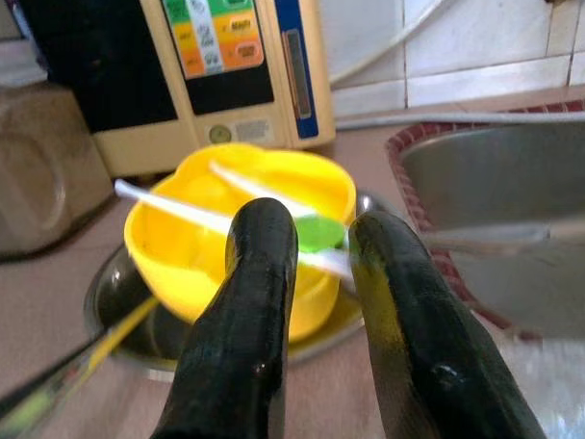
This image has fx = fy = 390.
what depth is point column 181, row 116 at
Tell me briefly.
Maybe 32.5 cm.
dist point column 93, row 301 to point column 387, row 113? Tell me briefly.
Roughly 38.8 cm in a straight line.
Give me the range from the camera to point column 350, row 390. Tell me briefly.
It's 15.0 cm away.
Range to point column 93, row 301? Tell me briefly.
It's roughly 18.0 cm from the lens.
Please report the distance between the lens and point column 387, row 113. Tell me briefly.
Estimated at 46.4 cm.
